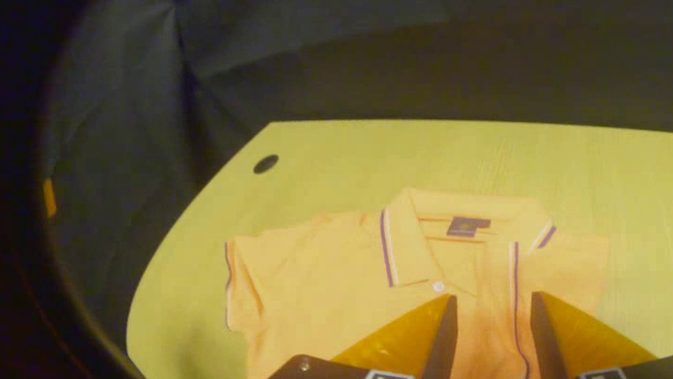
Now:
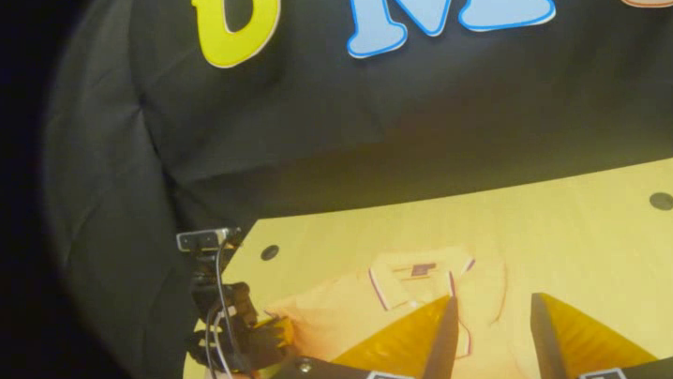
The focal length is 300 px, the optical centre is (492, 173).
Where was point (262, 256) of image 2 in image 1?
[256, 168]
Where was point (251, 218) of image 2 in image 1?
[263, 120]
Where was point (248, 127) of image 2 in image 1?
[279, 8]
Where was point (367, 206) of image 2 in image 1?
[410, 121]
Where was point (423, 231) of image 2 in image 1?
[479, 165]
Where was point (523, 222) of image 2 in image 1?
[629, 182]
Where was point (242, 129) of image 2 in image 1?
[271, 12]
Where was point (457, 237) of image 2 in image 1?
[530, 185]
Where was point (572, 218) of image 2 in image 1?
out of view
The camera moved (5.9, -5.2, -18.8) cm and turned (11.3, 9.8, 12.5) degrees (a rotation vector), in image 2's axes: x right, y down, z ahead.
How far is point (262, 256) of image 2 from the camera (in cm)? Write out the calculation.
In image 1: (256, 168)
Lens distortion: too large to triangulate
Depth ~ 52.0 cm
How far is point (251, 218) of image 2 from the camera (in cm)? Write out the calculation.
In image 1: (263, 120)
Lens distortion: too large to triangulate
Depth ~ 66.9 cm
